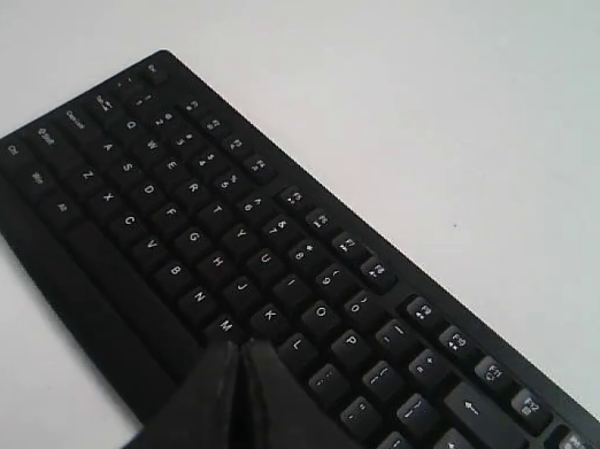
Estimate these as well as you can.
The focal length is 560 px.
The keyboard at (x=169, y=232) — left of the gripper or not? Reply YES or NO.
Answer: YES
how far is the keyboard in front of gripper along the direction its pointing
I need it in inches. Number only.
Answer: 6.6
